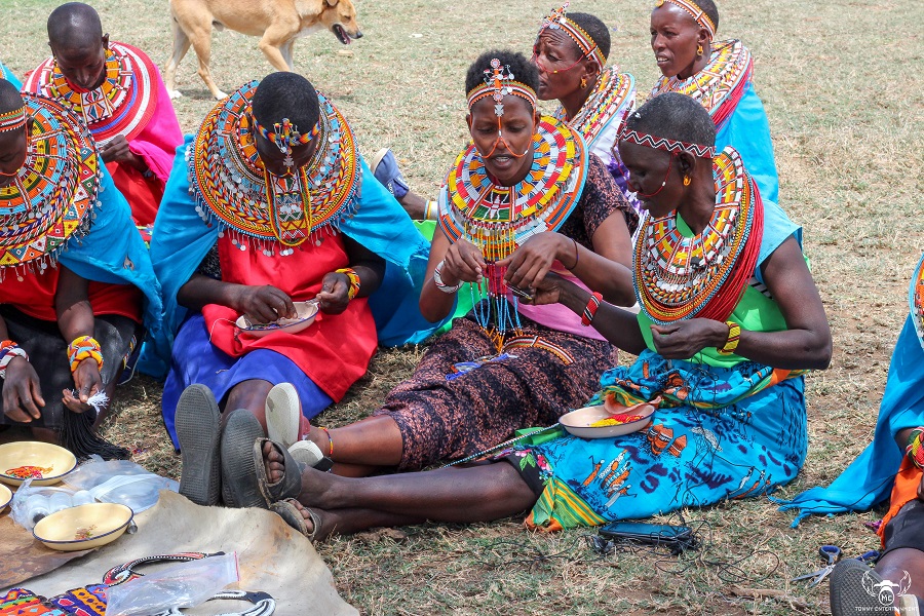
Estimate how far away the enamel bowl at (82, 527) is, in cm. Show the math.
Opposite edges: (34, 536), (133, 517)
True span across the line of sight ~ 33.5 cm
Span in the image = sqrt((133 - 34)**2 + (536 - 517)**2) = 101 px
Focal length ~ 1010 px
Depth = focal length * true span / span in the image = 1010 * 33.5 / 101 = 335.0 cm
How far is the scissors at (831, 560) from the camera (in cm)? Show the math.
Opposite edges: (796, 581), (871, 549)
True span across the line of sight ~ 25.5 cm
Span in the image = sqrt((871 - 796)**2 + (581 - 549)**2) = 82 px
Depth = focal length * true span / span in the image = 1010 * 25.5 / 82 = 314.1 cm
